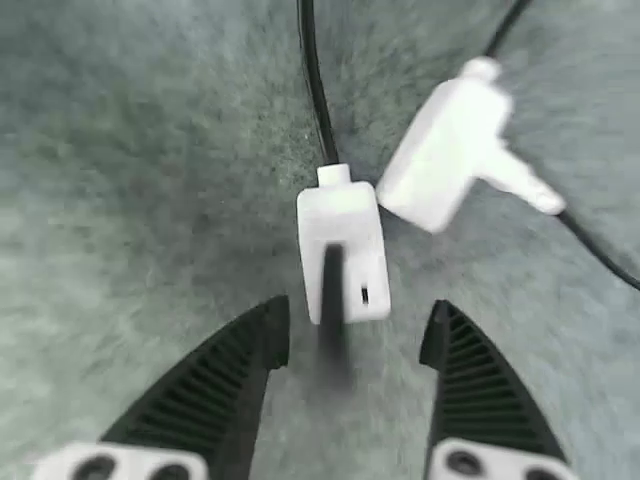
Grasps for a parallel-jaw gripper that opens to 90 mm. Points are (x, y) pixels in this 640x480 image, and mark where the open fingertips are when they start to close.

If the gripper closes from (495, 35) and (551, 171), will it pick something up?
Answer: No

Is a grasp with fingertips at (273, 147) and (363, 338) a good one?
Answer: Yes

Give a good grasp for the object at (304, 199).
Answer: [[350, 118], [431, 249]]

